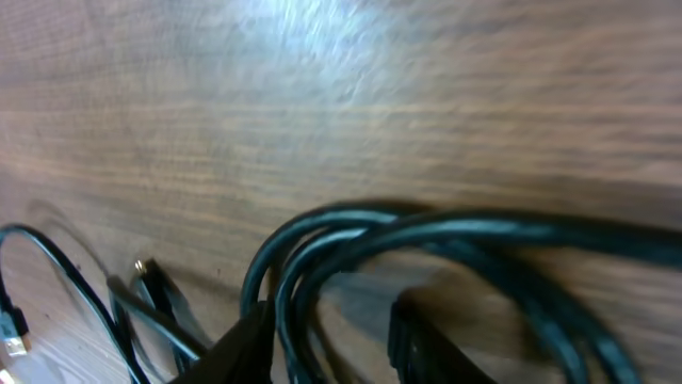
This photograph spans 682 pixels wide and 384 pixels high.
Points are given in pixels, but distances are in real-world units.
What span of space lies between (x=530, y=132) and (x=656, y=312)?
42mm

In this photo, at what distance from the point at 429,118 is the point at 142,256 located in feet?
0.487

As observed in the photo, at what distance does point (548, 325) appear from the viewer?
0.241 feet

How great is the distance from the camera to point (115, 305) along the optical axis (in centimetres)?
19.4

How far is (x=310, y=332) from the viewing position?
12.0cm

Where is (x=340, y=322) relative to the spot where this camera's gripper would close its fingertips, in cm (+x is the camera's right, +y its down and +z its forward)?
(0.1, 0.7, 1.6)

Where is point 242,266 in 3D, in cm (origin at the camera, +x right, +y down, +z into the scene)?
(-3.4, 2.7, 12.5)

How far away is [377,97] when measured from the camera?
0.248ft

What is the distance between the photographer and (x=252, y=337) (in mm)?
71

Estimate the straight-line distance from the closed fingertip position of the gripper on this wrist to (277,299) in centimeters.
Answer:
2.4

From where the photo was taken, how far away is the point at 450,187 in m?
0.076

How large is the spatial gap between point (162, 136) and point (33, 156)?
4.40 inches

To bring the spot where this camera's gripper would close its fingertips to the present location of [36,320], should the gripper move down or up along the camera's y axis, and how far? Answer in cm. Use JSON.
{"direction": "down", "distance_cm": 8.4}

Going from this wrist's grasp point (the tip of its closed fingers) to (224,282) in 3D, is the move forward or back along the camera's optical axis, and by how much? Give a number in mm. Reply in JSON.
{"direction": "forward", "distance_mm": 39}

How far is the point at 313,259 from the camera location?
0.100 m

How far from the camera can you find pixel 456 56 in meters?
0.065

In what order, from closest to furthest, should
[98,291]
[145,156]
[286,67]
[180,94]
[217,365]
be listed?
1. [217,365]
2. [286,67]
3. [180,94]
4. [145,156]
5. [98,291]

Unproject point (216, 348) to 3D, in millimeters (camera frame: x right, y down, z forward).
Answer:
(-23, 30, 66)

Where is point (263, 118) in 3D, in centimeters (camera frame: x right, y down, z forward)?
(-2.0, -1.9, 9.3)

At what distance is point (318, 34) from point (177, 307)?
0.472 ft

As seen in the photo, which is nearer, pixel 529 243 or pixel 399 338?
pixel 529 243

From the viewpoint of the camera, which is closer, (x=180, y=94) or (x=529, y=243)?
(x=529, y=243)

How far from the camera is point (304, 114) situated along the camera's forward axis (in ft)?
0.284

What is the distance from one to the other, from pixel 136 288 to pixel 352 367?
0.403ft

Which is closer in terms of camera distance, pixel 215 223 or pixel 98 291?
pixel 215 223

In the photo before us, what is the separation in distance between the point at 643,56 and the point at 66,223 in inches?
9.53

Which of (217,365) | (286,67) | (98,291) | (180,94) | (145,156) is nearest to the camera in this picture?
(217,365)
